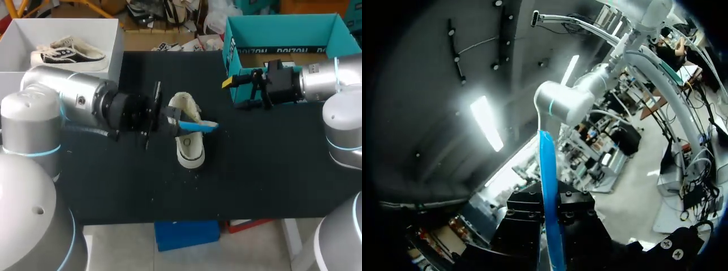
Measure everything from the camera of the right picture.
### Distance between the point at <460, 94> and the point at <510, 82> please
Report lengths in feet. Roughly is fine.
4 feet.

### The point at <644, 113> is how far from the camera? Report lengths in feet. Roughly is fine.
3 feet.

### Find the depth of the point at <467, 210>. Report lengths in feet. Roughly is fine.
4 feet.

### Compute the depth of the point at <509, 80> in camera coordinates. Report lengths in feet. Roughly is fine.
8 feet.

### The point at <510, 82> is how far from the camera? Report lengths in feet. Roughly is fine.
8 feet.

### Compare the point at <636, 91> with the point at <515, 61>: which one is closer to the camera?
The point at <515, 61>.

